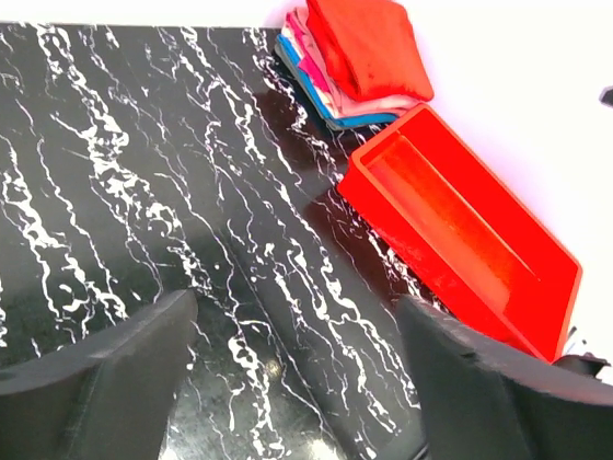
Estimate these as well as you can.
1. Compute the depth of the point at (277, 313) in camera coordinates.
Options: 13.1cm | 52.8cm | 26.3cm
52.8cm
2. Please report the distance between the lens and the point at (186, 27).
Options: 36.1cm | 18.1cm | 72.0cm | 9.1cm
72.0cm
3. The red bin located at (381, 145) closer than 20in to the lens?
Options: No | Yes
No
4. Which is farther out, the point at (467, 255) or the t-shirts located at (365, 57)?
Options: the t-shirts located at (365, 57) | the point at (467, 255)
the point at (467, 255)
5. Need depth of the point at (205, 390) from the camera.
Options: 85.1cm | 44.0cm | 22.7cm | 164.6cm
44.0cm
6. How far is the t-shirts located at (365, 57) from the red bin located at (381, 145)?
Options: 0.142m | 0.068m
0.142m
